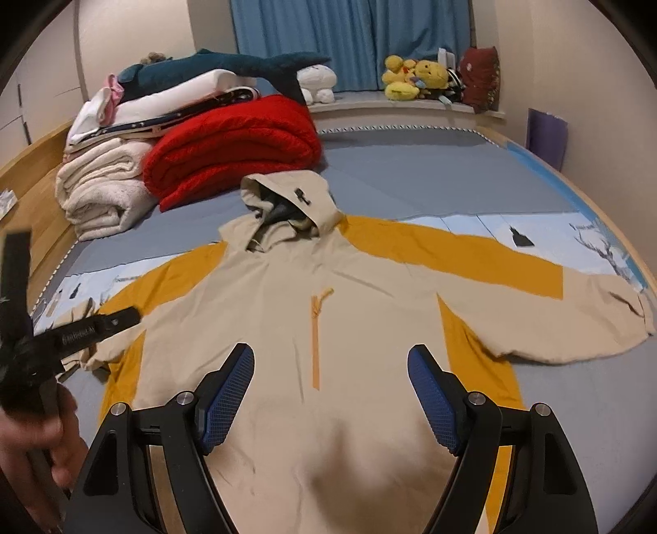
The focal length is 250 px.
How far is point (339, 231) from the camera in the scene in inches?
17.24

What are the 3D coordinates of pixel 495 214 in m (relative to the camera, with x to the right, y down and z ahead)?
(0.387, -0.150, 0.486)

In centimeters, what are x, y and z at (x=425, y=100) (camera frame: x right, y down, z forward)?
(47.0, -87.0, 95.0)

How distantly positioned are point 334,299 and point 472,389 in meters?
0.229

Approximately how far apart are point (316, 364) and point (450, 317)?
0.625ft

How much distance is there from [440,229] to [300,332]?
1.063 ft

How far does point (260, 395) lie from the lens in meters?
0.275

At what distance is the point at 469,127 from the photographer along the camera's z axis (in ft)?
3.192

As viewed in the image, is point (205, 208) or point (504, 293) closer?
point (504, 293)

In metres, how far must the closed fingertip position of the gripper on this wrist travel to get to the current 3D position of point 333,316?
0.222

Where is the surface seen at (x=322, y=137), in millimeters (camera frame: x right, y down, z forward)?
(-29, -626, 1002)

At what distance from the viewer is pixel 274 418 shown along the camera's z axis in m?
0.254

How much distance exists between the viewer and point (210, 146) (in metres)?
0.582

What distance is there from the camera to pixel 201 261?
0.467 metres

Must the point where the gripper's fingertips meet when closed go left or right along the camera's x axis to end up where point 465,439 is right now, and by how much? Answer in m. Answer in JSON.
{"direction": "right", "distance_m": 0.040}

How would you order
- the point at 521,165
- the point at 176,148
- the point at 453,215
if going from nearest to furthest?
the point at 453,215 → the point at 176,148 → the point at 521,165

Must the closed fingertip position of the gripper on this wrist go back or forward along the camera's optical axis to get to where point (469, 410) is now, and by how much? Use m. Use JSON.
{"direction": "back", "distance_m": 0.063}

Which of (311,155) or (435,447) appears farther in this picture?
(311,155)

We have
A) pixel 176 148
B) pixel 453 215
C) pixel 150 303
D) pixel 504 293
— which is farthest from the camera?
pixel 176 148

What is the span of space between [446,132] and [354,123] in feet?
1.448

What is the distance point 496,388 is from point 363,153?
808 mm

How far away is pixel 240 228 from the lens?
1.532ft

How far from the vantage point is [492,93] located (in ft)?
2.591

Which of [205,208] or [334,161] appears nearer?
[205,208]

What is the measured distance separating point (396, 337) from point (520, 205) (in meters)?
0.529

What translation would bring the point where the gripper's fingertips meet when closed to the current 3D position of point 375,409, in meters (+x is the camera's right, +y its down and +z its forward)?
(0.050, 0.108, 0.121)

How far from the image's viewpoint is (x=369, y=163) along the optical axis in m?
0.730
